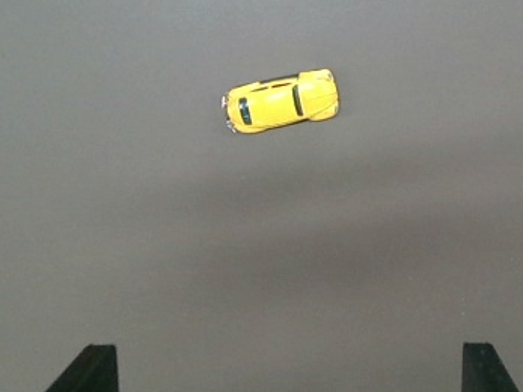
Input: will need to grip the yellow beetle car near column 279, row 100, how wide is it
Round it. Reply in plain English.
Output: About 2 inches across.
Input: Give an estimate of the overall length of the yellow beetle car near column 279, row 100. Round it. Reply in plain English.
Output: 4 inches end to end.
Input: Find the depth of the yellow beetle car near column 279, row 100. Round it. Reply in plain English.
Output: About 21 inches from the camera.
